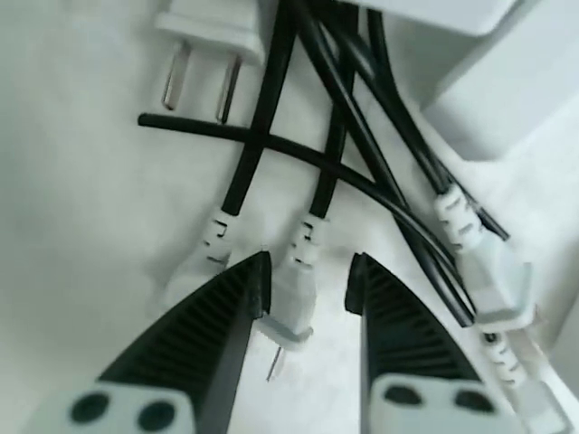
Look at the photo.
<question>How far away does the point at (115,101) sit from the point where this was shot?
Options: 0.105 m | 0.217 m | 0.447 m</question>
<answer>0.105 m</answer>
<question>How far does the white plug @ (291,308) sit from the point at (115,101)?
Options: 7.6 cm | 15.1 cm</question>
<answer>7.6 cm</answer>
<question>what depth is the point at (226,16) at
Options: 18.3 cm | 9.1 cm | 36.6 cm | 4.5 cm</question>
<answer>9.1 cm</answer>
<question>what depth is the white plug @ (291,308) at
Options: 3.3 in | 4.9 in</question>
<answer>4.9 in</answer>
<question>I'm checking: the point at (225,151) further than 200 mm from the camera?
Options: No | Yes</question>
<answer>No</answer>
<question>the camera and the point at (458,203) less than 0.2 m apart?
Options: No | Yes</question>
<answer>Yes</answer>
